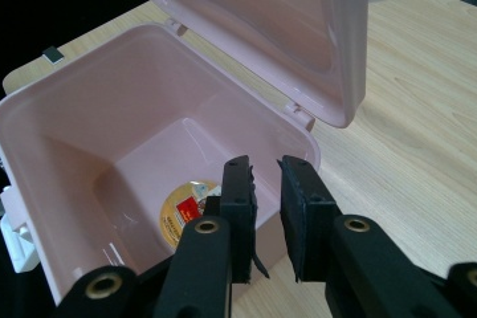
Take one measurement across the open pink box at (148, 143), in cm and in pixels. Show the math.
Actual size ≈ 22.6 cm
Edge pixels: (6, 168), (356, 108)
Apparent size = sqrt((356 - 6)^2 + (168 - 108)^2) = 355 px
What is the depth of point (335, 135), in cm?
31.8
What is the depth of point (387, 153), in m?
0.30
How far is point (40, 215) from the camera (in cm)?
17.9
